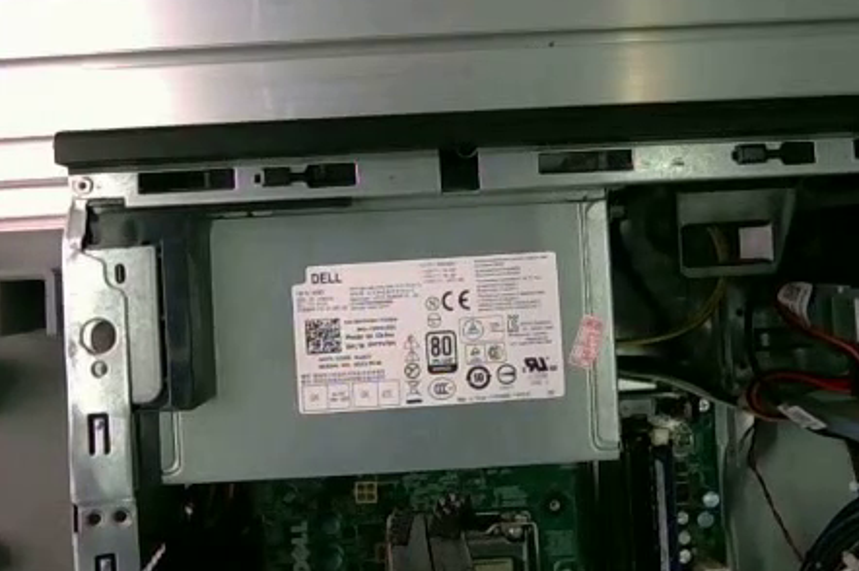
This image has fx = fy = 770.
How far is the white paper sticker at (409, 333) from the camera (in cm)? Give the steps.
Real size ≈ 7.7 cm
Endpoints: (295, 341), (561, 324)
Size in pixels = √((561 - 295)² + (341 - 324)²) = 267 px
Distance from the camera = focal length × real size / size in pixels = 770 × 7.7 / 267 = 22.2 cm
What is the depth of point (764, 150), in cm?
21.7
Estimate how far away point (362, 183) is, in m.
0.21
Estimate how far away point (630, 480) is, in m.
0.35
